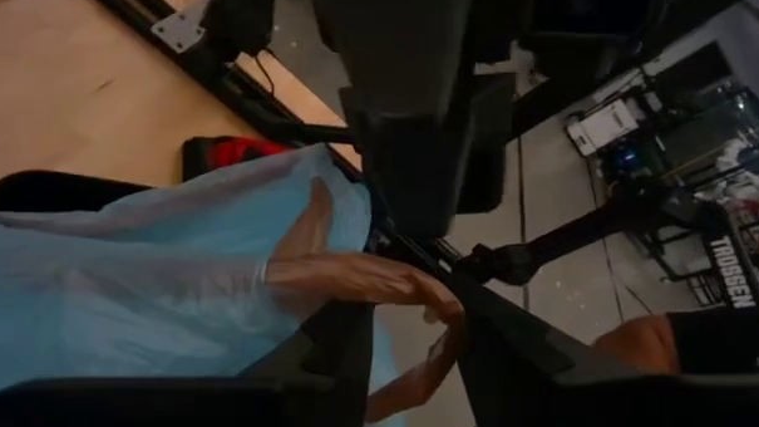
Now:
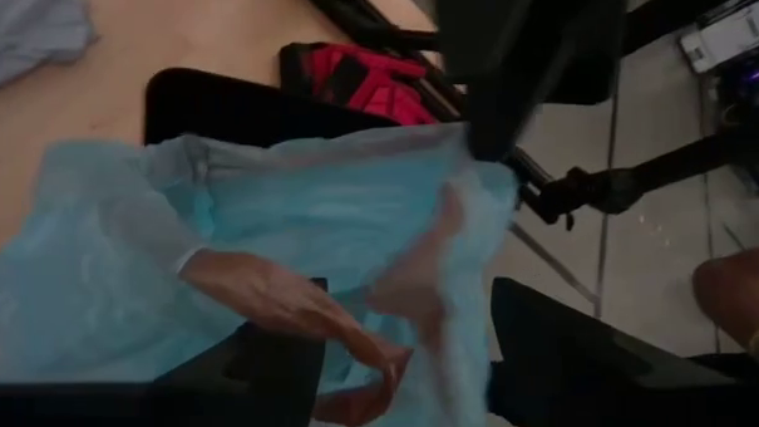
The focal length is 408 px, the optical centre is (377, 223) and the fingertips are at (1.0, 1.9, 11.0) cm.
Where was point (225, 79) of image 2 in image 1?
[89, 180]
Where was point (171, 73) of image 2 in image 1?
[24, 175]
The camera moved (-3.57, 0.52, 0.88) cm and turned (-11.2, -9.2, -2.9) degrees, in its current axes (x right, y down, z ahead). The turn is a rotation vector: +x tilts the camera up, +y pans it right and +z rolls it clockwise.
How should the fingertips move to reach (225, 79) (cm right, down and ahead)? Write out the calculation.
Same point in image 1: (89, 180)
Lens distortion: small
Without the rotation = (89, 180) rotated by (11.2, 9.2, 2.9) degrees = (173, 92)
Disparity in x = 173 - 225 = -52 px
Pixels from centre = 173 - 377 = -204 px
Depth = (focal length * move right - pixels from centre * move ahead) / disparity = (408 * (-3.57) - (-204) * 0.88) / (-52) = (-1456.56 - (-179.52)) / (-52) = -1277.04 / (-52) = 24.6 cm
Right of the camera = (x - centre x) * depth / focal length = (225 - 377) * 24.6 / 408 = -9.2 cm
Down from the camera = (y - centre y) * depth / focal length = (79 - 223) * 24.6 / 408 = -8.7 cm
Offset = (right, down, depth) - fingertips = (-9.2, -8.7, 24.6) - (1.0, 1.9, 11.0) = (-10.2, -10.6, 13.6) cm
Between the fingers? no
